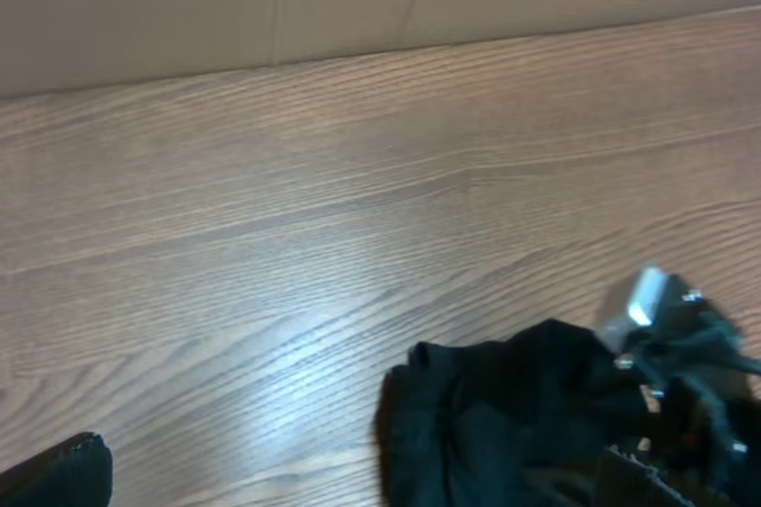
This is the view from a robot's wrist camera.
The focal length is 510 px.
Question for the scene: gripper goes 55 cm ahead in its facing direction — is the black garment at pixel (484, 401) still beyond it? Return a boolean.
False

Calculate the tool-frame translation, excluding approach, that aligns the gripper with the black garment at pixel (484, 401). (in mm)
Right by 106 mm and down by 200 mm

